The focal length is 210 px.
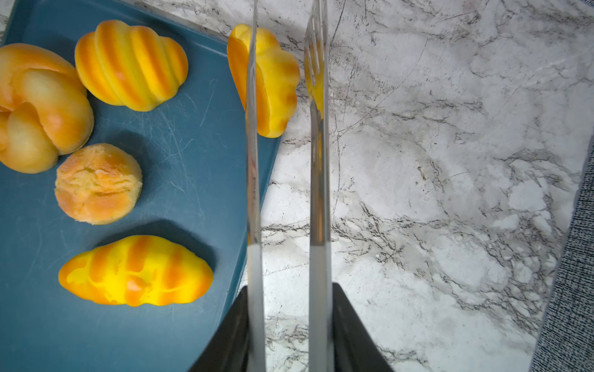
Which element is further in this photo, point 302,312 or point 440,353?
point 440,353

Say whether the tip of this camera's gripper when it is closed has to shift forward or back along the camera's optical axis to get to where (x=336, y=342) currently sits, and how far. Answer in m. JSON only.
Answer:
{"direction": "back", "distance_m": 0.023}

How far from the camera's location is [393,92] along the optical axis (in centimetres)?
25.4

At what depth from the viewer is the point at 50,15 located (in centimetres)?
20.4

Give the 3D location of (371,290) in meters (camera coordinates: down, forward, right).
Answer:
(0.125, 0.256, 0.102)

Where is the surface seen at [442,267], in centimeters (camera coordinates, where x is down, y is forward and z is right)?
(10.4, 26.7, 19.8)

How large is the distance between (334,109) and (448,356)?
0.331 m

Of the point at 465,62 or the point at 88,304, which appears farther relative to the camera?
the point at 465,62

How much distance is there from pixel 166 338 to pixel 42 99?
0.237 meters

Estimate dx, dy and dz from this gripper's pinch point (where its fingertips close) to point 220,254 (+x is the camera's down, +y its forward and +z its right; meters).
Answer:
(0.025, 0.132, -0.076)

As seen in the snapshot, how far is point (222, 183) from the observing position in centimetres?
22.5

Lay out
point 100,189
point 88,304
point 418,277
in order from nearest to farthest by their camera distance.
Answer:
point 100,189 < point 88,304 < point 418,277

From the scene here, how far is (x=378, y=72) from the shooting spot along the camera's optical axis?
251 millimetres

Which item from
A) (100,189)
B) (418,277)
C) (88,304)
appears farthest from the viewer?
(418,277)

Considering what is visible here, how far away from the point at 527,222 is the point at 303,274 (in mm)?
312

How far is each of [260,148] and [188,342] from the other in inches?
8.37

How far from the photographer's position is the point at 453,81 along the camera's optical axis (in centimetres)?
26.3

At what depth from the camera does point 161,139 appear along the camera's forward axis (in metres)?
0.216

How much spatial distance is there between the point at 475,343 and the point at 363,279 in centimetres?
17.8

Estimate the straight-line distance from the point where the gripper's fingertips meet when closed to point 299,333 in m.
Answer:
0.192

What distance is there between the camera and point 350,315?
75mm

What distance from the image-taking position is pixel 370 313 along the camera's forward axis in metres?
0.256

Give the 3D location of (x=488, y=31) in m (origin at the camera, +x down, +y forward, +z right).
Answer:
(-0.179, 0.268, 0.258)

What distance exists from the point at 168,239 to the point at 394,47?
13.06 inches

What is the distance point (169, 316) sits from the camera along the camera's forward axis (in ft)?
0.728

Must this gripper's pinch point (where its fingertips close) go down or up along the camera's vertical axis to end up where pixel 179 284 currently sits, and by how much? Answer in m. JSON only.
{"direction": "down", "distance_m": 0.038}
